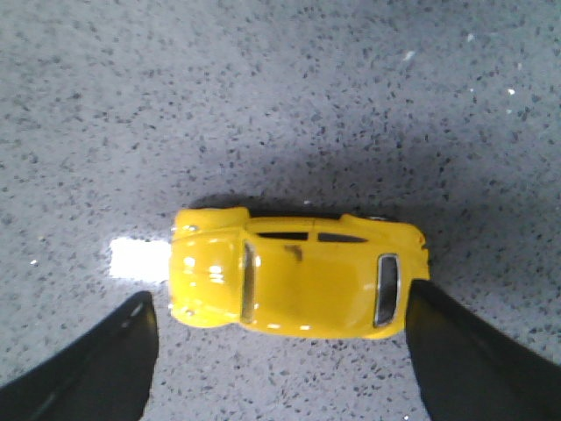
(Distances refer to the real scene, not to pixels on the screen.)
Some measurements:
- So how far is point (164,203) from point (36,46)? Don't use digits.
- three inches
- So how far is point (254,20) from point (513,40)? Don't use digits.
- four inches
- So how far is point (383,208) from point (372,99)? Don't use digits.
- two inches
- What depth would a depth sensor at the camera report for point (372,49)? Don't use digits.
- seven inches
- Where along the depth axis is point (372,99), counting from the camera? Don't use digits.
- seven inches
